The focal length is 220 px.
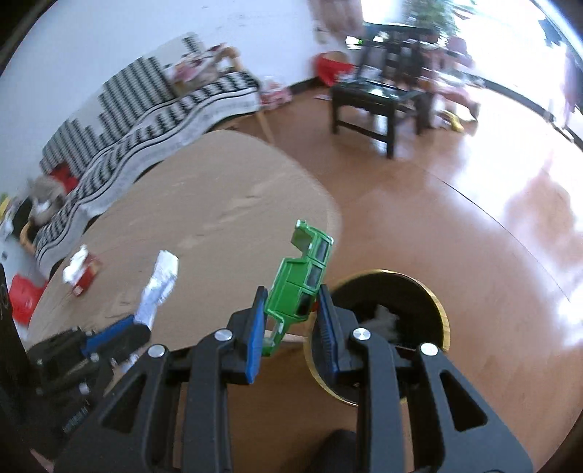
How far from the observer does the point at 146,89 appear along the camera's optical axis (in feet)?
3.224

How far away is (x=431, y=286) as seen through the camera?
0.568m

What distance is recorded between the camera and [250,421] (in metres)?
0.465

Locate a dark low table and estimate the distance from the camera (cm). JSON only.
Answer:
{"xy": [379, 98], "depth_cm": 79.7}

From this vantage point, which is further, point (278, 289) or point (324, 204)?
point (324, 204)

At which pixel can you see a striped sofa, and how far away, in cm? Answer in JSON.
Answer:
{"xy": [146, 109], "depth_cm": 103.9}

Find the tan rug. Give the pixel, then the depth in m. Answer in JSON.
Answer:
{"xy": [204, 218], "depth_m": 0.302}

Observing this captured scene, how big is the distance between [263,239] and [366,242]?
0.550 meters

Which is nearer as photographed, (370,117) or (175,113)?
(175,113)

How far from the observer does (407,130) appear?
106.0 cm

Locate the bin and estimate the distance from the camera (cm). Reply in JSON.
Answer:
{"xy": [383, 313], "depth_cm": 47.6}

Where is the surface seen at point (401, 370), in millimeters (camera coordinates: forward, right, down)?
(66, 41, 49)

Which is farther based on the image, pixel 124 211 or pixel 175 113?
pixel 175 113

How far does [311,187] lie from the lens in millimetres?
281

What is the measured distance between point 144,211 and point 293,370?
21.30 inches

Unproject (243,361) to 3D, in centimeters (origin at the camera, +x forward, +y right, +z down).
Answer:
(6.9, -1.7, 4.4)

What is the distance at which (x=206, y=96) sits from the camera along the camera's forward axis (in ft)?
2.749

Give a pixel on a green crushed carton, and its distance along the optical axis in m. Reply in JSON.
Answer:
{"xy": [302, 280], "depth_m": 0.118}

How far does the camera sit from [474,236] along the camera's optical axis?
23.87 inches

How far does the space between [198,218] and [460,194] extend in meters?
0.941

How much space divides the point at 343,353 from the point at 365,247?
67.8cm

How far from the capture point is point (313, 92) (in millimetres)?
1730
